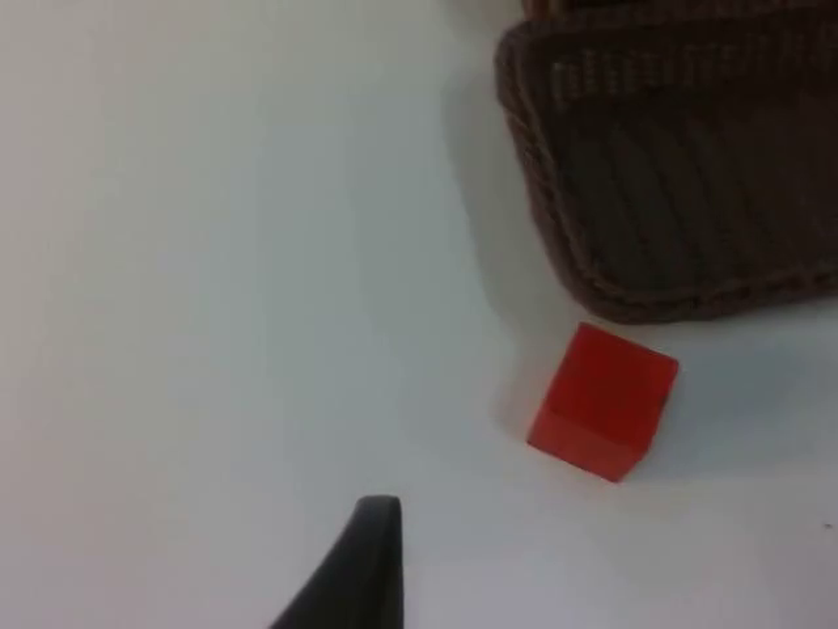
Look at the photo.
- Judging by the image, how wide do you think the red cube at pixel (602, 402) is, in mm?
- 49 mm
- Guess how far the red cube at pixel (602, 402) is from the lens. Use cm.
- 35.3 cm
